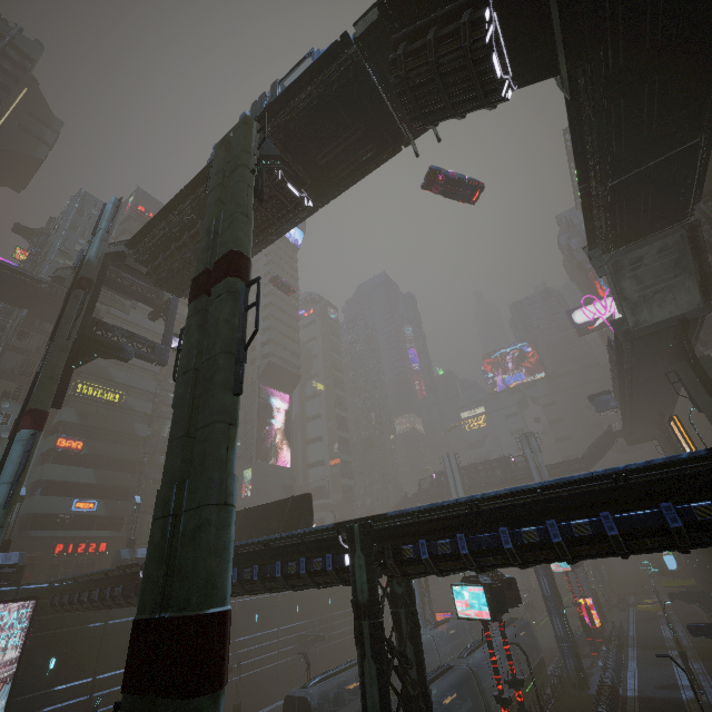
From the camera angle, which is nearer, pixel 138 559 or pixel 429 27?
pixel 429 27

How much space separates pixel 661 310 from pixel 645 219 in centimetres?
785

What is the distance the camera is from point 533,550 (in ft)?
34.3

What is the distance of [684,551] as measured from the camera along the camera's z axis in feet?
29.0

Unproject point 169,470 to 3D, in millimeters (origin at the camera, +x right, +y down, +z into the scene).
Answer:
(-4380, 2680, 8367)

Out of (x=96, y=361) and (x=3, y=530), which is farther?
(x=96, y=361)

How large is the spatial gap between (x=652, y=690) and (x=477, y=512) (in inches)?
1316

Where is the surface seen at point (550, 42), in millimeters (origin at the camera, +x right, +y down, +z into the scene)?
(7191, -11601, 13188)

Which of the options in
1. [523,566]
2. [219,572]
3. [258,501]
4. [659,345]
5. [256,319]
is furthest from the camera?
[258,501]

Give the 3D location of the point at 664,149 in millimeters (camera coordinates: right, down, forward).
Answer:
(14783, -9882, 17047)

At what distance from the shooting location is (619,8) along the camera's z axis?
12.3m

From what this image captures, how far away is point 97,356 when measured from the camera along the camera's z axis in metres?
22.5

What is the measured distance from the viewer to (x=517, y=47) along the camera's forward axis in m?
13.7

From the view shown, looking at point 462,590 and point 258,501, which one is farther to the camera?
point 258,501

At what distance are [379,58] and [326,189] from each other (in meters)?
6.40

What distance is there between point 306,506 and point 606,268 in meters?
26.3

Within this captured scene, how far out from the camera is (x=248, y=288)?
10188 mm

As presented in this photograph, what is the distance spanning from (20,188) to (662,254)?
8201cm

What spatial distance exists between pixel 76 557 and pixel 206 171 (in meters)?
41.1

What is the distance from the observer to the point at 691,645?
122 feet

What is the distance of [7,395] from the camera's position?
3584 centimetres

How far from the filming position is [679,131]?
16359 millimetres

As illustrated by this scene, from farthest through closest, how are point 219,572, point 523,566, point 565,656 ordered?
point 565,656
point 523,566
point 219,572
